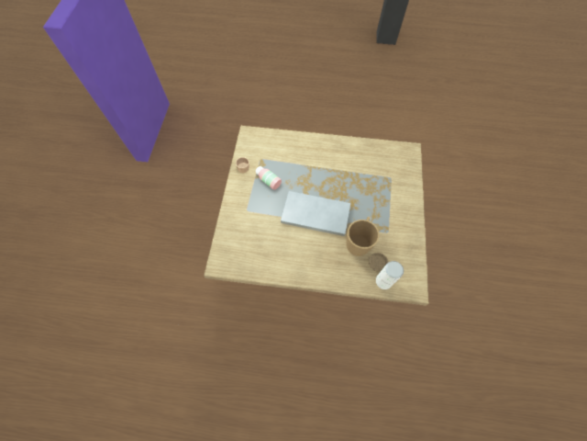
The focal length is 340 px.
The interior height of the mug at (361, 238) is 9 centimetres.
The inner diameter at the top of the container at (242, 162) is 5 centimetres.
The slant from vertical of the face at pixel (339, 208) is 90°.
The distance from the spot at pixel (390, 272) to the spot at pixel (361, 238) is 21 centimetres.
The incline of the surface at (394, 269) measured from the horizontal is 0°.
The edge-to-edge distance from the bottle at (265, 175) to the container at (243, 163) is 4 centimetres.
